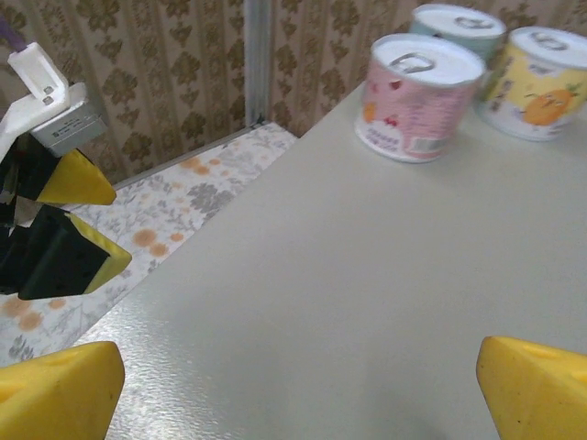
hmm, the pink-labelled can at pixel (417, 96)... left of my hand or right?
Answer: right
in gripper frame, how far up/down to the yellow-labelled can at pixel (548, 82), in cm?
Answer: 5.3 up
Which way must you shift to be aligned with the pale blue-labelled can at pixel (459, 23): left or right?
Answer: right
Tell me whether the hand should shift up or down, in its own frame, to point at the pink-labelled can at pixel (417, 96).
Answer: up
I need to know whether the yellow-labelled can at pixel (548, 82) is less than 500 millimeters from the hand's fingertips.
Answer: yes
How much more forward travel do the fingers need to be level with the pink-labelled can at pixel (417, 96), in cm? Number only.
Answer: 17.4
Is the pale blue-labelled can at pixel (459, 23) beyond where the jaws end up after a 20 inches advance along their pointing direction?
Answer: no
